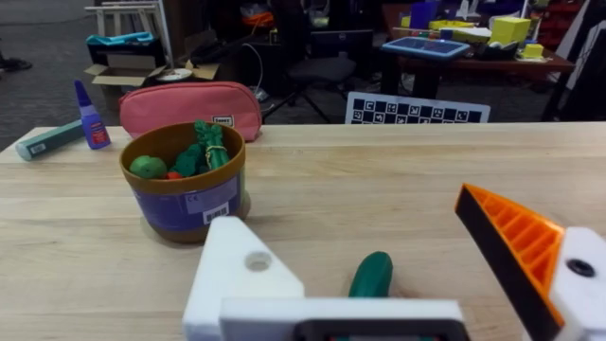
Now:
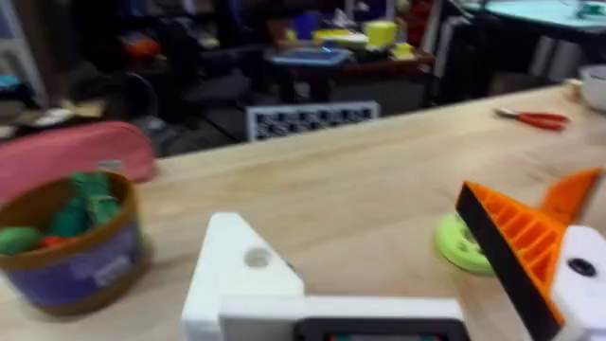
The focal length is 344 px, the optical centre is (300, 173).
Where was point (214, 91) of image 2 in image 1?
[317, 70]
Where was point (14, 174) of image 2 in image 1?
[149, 116]
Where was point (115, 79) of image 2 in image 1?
[230, 47]
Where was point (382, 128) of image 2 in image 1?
[493, 132]
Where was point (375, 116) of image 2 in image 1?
[484, 120]
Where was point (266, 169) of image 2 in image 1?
[361, 152]
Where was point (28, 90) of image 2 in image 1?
[160, 48]
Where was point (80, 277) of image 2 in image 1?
[192, 211]
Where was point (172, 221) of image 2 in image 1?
[268, 182]
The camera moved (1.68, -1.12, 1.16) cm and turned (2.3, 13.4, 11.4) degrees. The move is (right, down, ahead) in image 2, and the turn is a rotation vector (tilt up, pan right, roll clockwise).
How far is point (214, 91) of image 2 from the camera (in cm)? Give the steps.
In image 1: (317, 70)
Lens distortion: small
Corrected for the turn = (317, 70) rotated by (-2.3, -13.4, -11.4) degrees = (217, 89)
Shift in x = 217 − 214 = 3 px, too small to triangulate
Depth ≈ 241.3 cm
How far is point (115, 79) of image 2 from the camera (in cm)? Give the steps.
In image 1: (230, 47)
Lens distortion: small
Corrected for the turn = (230, 47) rotated by (-2.3, -13.4, -11.4) degrees = (118, 78)
Shift in x = 118 − 115 = 3 px, too small to triangulate
Depth ≈ 295.2 cm
